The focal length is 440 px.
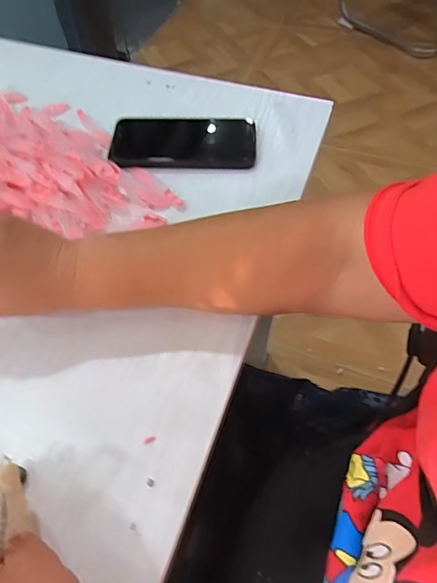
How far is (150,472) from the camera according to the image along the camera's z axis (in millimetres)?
309

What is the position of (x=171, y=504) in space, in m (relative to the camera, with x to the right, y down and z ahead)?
(-0.032, 0.140, 0.299)

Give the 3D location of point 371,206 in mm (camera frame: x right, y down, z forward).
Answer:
(97, -55, 281)

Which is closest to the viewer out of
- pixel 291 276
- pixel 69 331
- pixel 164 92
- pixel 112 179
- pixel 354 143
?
pixel 291 276

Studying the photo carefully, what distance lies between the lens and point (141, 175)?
451 millimetres

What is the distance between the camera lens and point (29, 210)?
421 mm

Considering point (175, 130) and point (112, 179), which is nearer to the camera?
point (112, 179)

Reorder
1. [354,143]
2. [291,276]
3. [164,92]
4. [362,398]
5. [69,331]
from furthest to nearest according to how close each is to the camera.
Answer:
[354,143], [164,92], [362,398], [69,331], [291,276]

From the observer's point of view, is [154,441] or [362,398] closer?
[154,441]

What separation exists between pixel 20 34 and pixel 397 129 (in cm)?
155.2

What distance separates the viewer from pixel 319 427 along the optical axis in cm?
45.8

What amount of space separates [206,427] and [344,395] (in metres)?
0.222

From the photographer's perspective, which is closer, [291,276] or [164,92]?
[291,276]

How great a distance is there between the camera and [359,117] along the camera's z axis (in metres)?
1.485

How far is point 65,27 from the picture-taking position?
66.40 inches

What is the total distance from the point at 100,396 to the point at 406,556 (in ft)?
0.709

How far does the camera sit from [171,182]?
45.2cm

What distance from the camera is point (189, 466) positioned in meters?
0.313

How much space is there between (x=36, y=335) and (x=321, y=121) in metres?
0.395

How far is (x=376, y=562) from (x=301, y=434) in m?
0.193

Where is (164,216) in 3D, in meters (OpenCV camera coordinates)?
(-0.053, -0.073, 0.419)

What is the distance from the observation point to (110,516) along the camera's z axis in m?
0.292

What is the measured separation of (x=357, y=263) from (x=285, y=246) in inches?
2.02
